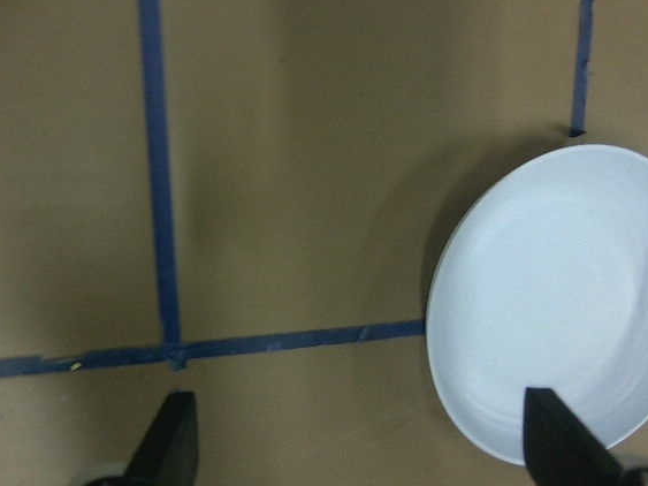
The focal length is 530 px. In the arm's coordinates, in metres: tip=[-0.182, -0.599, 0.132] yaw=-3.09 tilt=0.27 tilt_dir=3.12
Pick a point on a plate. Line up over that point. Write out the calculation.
Plate: at (564, 302)
Going straight down, the gripper lands at: (271, 287)
Error right in the image ≈ 0.192 m
Error up in the image ≈ -0.029 m
Image right, in the arm's axes = (cos(yaw), sin(yaw)) = (cos(-3.09), sin(-3.09)) = (-0.999, -0.052)
Image up, in the arm's axes = (-sin(yaw), cos(yaw)) = (0.052, -0.999)
Move = error right × image right + error up × image up = 0.192 × (-0.999, -0.052) + (-0.029) × (0.052, -0.999) = (-0.193, 0.019) m
New position = tip + move = (-0.182, -0.599) + (-0.193, 0.019) = (-0.375, -0.580) m
Distance to move = √((-0.193)² + 0.019²) = 0.194 m
Already lined up (within 0.02 m)? 0.194 ≥ 0.02, so no
